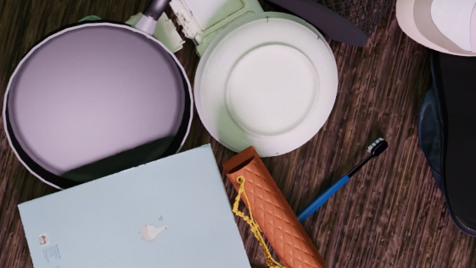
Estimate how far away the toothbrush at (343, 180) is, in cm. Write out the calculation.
Edges: (298, 218), (385, 140)
Real span across the view ~ 15.0 cm
Span in the image = sqrt((385 - 298)**2 + (218 - 140)**2) = 117 px
Focal length ~ 780 px
Distance from the camera = focal length * real span / span in the image = 780 * 15.0 / 117 = 100.0 cm
